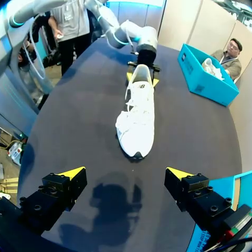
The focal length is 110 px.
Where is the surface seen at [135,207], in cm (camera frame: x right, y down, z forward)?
(2.6, 21.9, 24.0)

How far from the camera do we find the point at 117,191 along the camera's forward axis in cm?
26.0

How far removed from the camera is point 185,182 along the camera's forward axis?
0.07 meters

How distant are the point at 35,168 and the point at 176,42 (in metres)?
2.41

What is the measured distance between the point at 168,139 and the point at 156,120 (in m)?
0.07

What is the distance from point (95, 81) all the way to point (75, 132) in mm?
237

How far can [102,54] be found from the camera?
0.57m

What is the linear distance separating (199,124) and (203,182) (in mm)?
398

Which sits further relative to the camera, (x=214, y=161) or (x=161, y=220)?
(x=214, y=161)

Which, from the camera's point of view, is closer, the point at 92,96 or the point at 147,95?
the point at 147,95

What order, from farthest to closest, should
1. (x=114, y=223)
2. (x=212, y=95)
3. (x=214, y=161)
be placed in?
(x=212, y=95) → (x=214, y=161) → (x=114, y=223)

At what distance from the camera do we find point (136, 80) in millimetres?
360

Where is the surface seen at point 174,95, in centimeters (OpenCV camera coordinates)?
(20.7, -13.2, 43.4)

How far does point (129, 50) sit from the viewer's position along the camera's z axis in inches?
24.05

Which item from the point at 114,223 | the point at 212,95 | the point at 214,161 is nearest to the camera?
the point at 114,223

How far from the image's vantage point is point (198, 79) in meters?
0.39

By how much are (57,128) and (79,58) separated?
47.6cm

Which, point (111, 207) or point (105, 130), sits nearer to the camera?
point (111, 207)

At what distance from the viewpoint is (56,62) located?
1.74 meters

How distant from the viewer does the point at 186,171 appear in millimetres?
290

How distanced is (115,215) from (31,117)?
733 mm

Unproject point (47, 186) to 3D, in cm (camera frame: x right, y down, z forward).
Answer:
(-6.1, 4.7, 6.0)

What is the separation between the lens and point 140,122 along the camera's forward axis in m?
0.28
